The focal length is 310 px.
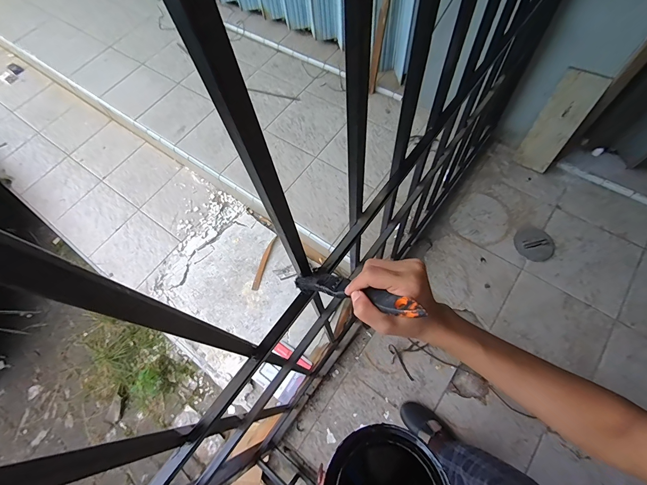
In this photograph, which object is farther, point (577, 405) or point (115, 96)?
point (115, 96)

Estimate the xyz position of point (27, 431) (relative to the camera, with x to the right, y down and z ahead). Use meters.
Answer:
(-1.203, 0.768, 1.282)

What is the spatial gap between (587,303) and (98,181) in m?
2.041

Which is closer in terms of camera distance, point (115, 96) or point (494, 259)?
point (494, 259)

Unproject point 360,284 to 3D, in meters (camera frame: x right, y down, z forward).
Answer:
(0.036, 0.041, 0.308)

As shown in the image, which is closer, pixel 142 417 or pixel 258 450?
pixel 258 450

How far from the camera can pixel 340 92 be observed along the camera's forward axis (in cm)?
143.1

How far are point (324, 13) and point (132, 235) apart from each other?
4.202 feet

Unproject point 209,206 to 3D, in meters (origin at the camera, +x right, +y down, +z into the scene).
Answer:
(-0.506, -0.160, 1.403)

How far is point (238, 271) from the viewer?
124.6cm

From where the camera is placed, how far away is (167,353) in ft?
4.304

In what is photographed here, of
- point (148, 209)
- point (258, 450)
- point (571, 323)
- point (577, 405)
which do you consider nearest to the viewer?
point (577, 405)

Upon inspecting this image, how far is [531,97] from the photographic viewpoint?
1.090 metres

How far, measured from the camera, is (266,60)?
1.574m

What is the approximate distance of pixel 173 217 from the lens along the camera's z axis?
1405 mm

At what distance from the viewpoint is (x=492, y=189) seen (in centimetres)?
119.3

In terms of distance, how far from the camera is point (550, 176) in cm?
117.7

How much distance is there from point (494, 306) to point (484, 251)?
0.635 ft

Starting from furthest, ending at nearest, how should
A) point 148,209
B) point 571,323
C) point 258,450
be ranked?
point 148,209 > point 571,323 > point 258,450

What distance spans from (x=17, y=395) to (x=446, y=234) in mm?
1889

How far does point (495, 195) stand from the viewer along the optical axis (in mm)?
1182

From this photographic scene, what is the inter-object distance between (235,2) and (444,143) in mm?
1580

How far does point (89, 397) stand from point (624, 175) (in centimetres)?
220.5
